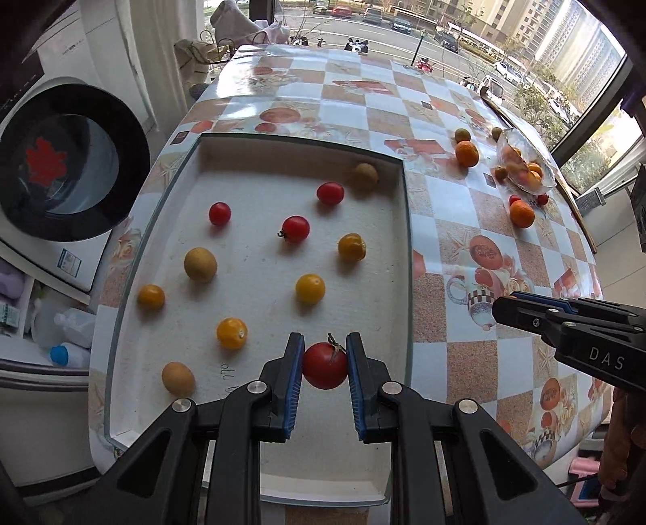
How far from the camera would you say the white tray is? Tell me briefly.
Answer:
About 20.6 centimetres from the camera.
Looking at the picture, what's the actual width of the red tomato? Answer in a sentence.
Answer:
I'd say 2.3 centimetres.
